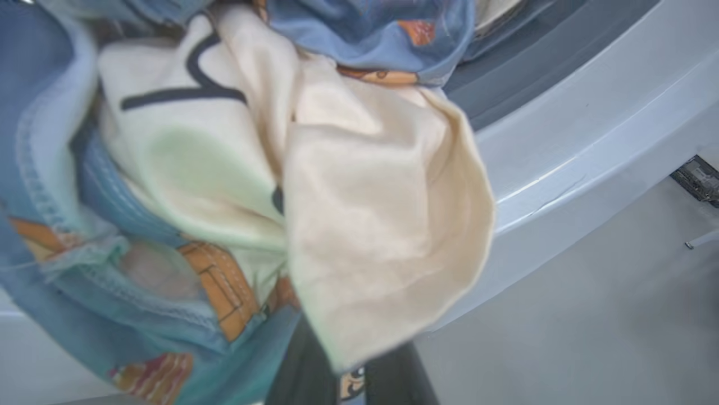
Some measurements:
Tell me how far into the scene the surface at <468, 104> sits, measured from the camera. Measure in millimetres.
118 mm
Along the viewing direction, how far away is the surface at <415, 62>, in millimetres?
90 mm
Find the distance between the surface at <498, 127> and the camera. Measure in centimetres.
12.6 cm
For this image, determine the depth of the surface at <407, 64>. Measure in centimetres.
8.9 cm
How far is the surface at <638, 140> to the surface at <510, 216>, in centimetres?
7.9 cm
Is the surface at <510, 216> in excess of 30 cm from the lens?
No
